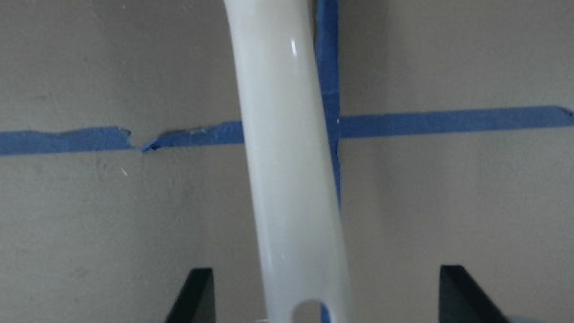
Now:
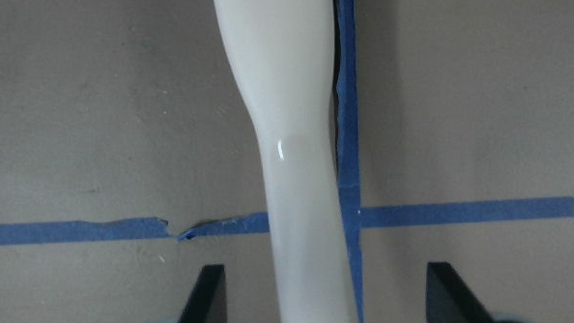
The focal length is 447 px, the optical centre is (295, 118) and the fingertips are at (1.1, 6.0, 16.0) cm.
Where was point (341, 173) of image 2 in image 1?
[320, 77]
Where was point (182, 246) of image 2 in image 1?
[146, 158]
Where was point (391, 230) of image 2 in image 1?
[372, 141]
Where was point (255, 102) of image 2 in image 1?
out of view
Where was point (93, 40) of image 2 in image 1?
out of view
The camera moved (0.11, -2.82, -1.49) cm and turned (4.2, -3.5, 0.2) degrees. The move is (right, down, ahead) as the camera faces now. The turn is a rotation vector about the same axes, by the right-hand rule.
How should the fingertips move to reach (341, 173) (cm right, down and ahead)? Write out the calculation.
In image 1: (320, 77)
Lens distortion: small
Without the rotation = (320, 77) rotated by (-4.2, 3.5, -0.2) degrees = (347, 110)
Shift in y = 110 - 173 = -63 px
Pixels from centre = 110 - 118 = -8 px
Depth = (focal length * move down - pixels from centre * move ahead) / shift = (447 * (-2.82) - (-8) * (-1.49)) / (-63) = (-1260.54 - 11.92) / (-63) = -1272.46 / (-63) = 20.2 cm
Right of the camera = (x - centre x) * depth / focal length = (341 - 295) * 20.2 / 447 = 2.1 cm
Down from the camera = (y - centre y) * depth / focal length = (173 - 118) * 20.2 / 447 = 2.5 cm
From the fingertips = (right, down, depth) - fingertips = (2.1, 2.5, 20.2) - (1.1, 6.0, 16.0) = (1.0, -3.5, 4.2) cm
Would closing now pinch that exact spot? no
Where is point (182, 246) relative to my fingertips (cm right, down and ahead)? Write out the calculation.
In image 1: (146, 158)
Lens distortion: small
Without the rotation = (146, 158) rotated by (-4.2, 3.5, -0.2) degrees = (175, 191)
Shift in y = 191 - 246 = -55 px
Pixels from centre = 191 - 118 = 73 px
Depth = (focal length * move down - pixels from centre * move ahead) / shift = (447 * (-2.82) - 73 * (-1.49)) / (-55) = (-1260.54 - (-108.77)) / (-55) = -1151.77 / (-55) = 20.9 cm
Right of the camera = (x - centre x) * depth / focal length = (182 - 295) * 20.9 / 447 = -5.3 cm
Down from the camera = (y - centre y) * depth / focal length = (246 - 118) * 20.9 / 447 = 6.0 cm
From the fingertips = (right, down, depth) - fingertips = (-5.3, 6.0, 20.9) - (1.1, 6.0, 16.0) = (-6.4, 0.0, 4.9) cm
Would closing now pinch that exact spot? no
